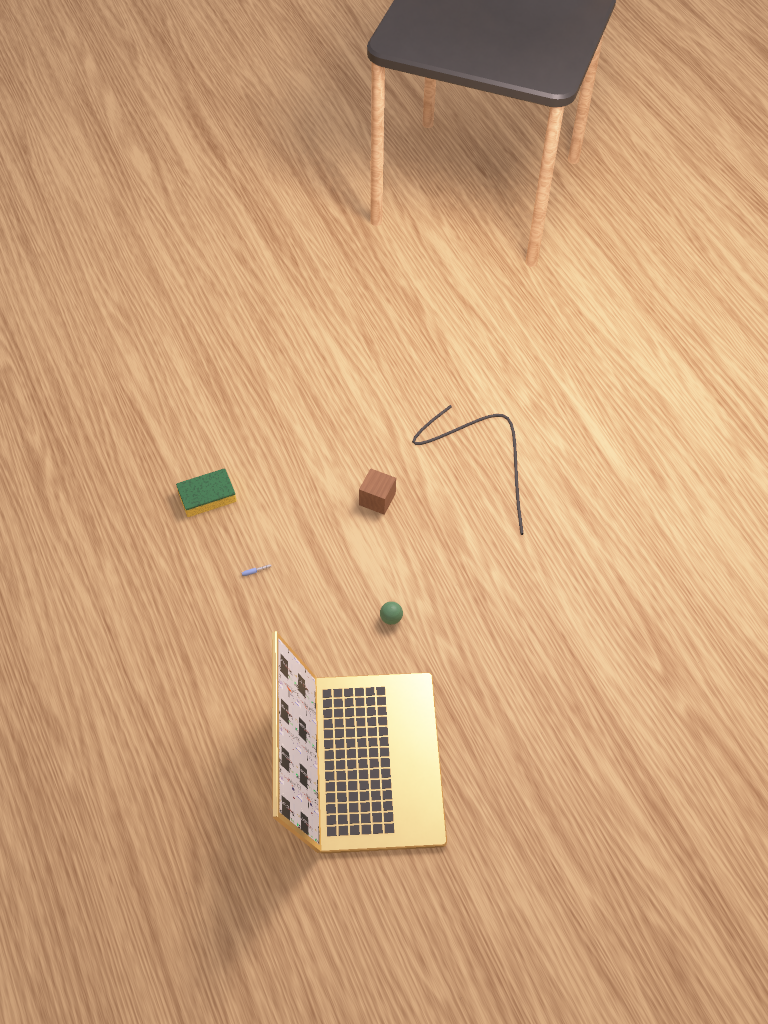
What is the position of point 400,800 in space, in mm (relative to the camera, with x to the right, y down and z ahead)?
(28, 483, 1934)

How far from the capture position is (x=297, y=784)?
184.3 centimetres

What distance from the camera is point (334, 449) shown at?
2.352 metres

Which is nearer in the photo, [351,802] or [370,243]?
[351,802]

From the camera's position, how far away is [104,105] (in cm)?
294.6

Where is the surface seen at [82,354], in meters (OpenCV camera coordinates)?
(-0.648, -0.338, 2.483)

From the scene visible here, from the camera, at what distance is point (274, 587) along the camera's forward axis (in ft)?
7.124

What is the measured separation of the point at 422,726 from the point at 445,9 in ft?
4.869

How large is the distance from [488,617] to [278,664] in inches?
17.85

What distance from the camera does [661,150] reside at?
288.1 cm

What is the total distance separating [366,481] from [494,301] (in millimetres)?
607

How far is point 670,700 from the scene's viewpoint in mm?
2055

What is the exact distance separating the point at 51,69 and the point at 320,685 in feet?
6.289

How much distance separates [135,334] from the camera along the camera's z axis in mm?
2517

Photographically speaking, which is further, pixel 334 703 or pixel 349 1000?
pixel 334 703

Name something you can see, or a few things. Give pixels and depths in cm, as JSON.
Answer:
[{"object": "block", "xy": [377, 491], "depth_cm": 222.9}]

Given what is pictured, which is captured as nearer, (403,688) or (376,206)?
(403,688)

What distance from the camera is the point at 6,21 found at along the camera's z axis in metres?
3.136
